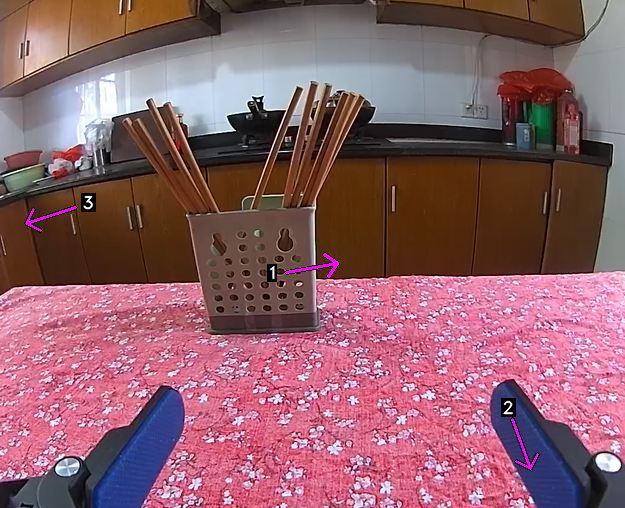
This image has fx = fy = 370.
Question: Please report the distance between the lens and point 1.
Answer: 164.7 cm

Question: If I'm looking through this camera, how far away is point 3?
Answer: 161.7 cm

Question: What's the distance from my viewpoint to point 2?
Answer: 7.1 cm

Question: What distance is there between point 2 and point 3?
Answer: 228.8 cm

